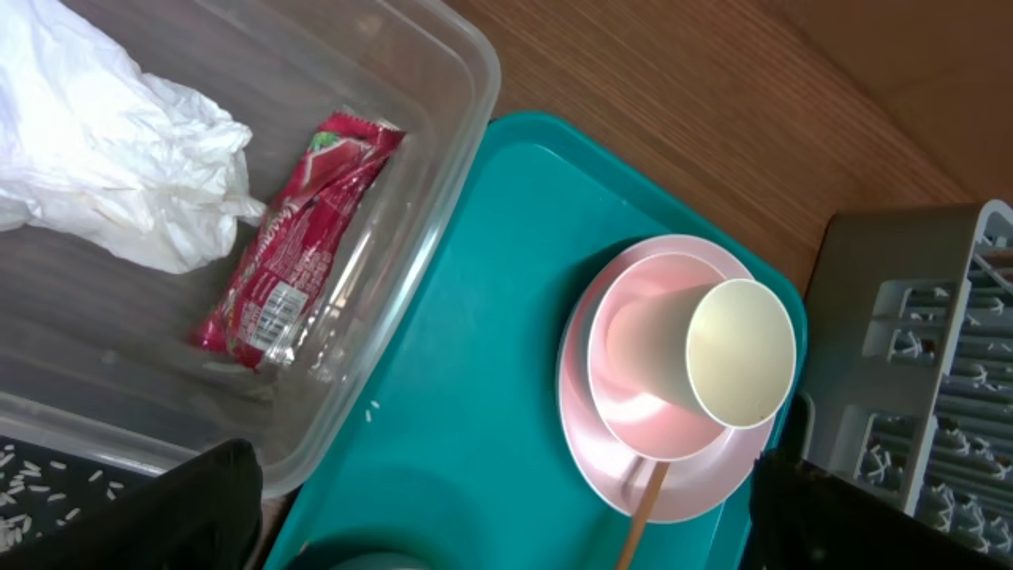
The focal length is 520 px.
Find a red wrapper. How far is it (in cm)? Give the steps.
Pixel: (293, 238)
Endpoints: (238, 360), (360, 119)
Size in pixels = √((360 − 238)² + (360 − 119)²) = 270 px
Real size ≈ 13.2 cm
Distance = focal length × real size / size in pixels = 520 × 13.2 / 270 = 25.4 cm
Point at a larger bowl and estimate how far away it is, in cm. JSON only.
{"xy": [633, 415], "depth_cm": 33.2}
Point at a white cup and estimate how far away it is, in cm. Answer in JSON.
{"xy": [741, 352], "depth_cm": 26.1}
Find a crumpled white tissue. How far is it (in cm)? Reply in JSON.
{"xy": [110, 159], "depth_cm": 19.9}
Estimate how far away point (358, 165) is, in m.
0.258
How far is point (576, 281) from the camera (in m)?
0.330
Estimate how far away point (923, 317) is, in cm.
34.4
